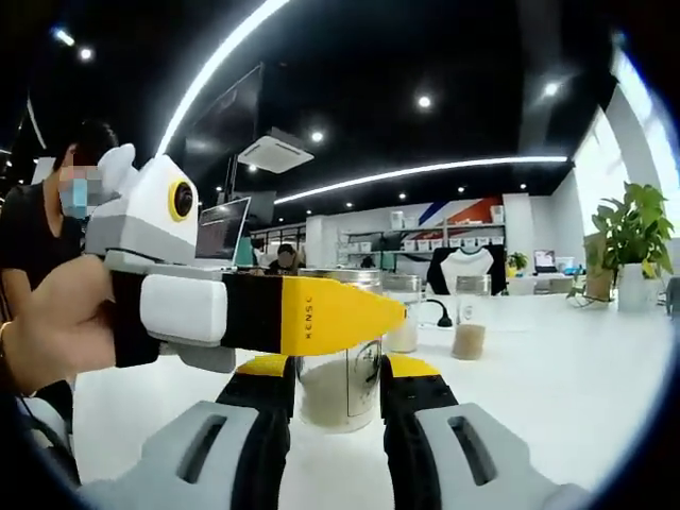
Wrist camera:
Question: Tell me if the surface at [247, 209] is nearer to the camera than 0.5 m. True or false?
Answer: False.

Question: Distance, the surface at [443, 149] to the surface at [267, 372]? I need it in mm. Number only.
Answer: 4185

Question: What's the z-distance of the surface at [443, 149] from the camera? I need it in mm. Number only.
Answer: 3305

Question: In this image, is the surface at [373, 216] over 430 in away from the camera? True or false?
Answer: False.

